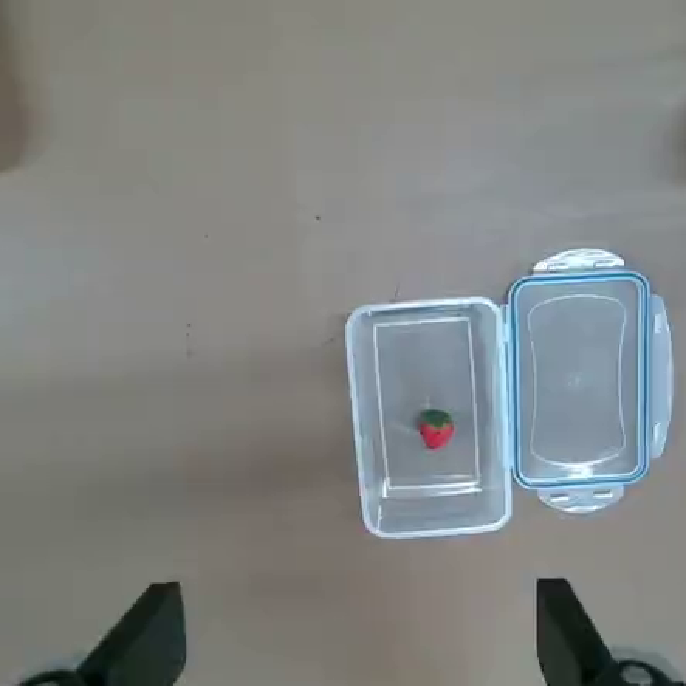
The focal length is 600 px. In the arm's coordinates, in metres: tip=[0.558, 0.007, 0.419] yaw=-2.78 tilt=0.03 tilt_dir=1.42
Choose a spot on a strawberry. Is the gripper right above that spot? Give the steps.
Strawberry: pixel (434, 429)
Where the gripper would land: (397, 370)
Error right in the picture ≈ 0.033 m
Error up in the picture ≈ -0.050 m
Picture right, in the arm's axes = (cos(yaw), sin(yaw)) = (cos(-2.78), sin(-2.78)) = (-0.935, -0.354)
Picture up, in the arm's axes = (-sin(yaw), cos(yaw)) = (0.354, -0.935)
Move = error right × picture right + error up × picture up = 0.033 × (-0.935, -0.354) + (-0.050) × (0.354, -0.935) = (-0.049, 0.035) m
New position = tip + move = (0.558, 0.007) + (-0.049, 0.035) = (0.509, 0.042) m
Length of the move = √((-0.049)² + 0.035²) = 0.060 m
Lined up (within 0.02 m)? 0.060 ≥ 0.02, so no
